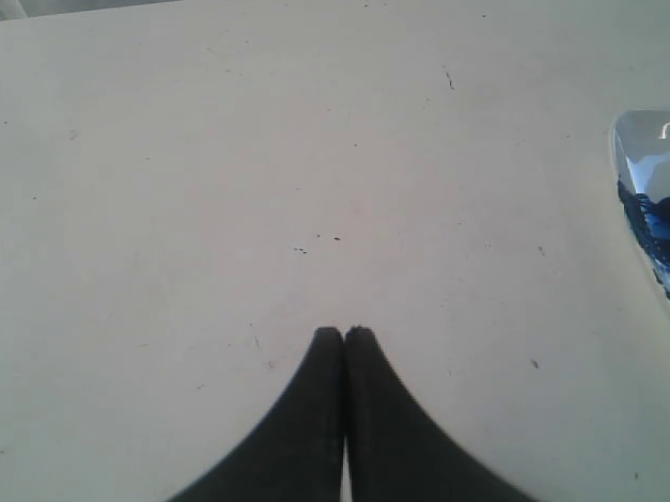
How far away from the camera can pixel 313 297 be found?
30.0 cm

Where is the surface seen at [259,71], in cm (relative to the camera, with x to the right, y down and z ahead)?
(-7.2, -17.1, 49.3)

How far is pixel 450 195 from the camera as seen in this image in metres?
0.35

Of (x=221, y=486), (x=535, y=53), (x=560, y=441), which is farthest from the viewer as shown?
(x=535, y=53)

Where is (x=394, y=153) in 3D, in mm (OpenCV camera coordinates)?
(45, -73, 388)

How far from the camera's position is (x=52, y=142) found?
1.461 ft

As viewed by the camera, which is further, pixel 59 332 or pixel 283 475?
pixel 59 332

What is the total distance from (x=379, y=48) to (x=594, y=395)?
0.37 metres

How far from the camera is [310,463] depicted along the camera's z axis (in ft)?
0.23

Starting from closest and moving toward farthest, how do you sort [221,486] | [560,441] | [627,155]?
[221,486]
[560,441]
[627,155]

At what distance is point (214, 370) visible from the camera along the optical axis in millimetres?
274

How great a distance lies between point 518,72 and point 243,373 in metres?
0.35

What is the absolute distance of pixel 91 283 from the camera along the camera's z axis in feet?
1.07

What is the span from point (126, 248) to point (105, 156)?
0.12 meters

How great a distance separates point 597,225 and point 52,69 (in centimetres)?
52.8

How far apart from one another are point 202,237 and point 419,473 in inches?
11.70

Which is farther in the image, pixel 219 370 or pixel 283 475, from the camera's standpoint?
pixel 219 370

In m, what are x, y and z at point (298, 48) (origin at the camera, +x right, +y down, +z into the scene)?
(-0.036, -0.201, 0.515)

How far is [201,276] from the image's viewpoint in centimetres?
32.1

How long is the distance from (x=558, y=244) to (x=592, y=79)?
7.83 inches

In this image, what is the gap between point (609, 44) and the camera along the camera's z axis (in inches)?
18.38

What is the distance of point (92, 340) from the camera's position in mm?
295

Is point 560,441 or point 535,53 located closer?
point 560,441
